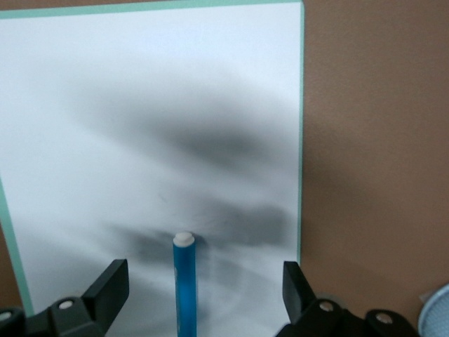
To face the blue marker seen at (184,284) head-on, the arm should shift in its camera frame down.
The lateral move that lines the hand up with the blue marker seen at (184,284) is 0.02 meters to the left.
